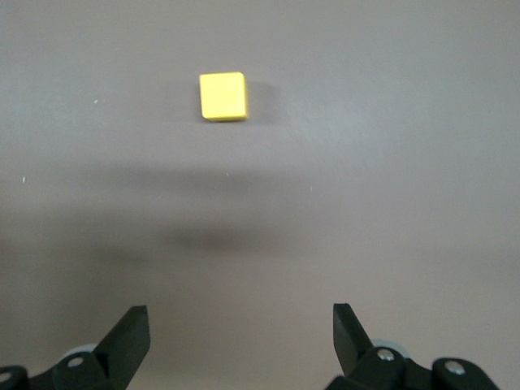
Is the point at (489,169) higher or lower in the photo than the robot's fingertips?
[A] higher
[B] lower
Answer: A
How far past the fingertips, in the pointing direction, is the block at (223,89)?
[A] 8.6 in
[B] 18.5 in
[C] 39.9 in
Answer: A
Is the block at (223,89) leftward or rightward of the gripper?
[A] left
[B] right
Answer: A
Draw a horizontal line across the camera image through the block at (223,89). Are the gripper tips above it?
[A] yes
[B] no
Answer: B
